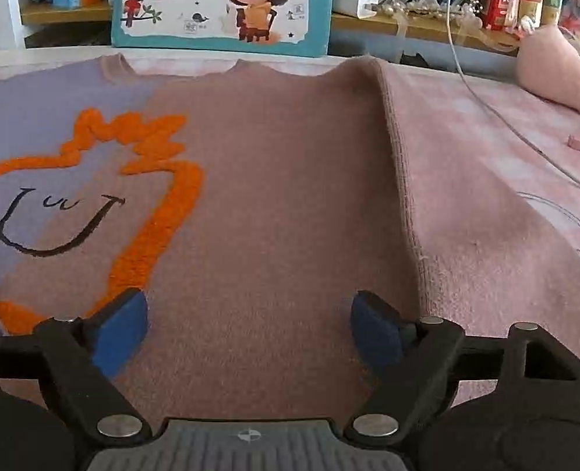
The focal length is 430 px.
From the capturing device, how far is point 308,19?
417mm

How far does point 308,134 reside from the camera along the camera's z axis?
0.27m

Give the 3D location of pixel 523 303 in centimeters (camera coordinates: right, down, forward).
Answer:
(7.9, 2.4, 13.1)

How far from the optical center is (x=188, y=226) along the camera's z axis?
0.20 metres

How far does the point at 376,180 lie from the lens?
9.09 inches

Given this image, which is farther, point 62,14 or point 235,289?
point 62,14

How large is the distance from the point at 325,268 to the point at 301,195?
0.175 feet

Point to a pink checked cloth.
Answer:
[464, 134]

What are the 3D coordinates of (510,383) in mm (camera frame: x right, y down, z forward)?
(40, 27, 68)

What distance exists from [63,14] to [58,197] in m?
0.39

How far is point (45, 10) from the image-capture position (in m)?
0.45

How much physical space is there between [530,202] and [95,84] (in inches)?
13.37

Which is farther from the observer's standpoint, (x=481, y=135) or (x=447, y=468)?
(x=481, y=135)

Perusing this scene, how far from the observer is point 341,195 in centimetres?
22.2

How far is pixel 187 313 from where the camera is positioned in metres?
0.16

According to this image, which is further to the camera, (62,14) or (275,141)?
(62,14)

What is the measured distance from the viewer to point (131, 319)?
121 millimetres

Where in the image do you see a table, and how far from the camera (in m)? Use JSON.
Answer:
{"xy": [508, 159], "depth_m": 0.290}

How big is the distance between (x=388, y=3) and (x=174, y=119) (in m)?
0.34
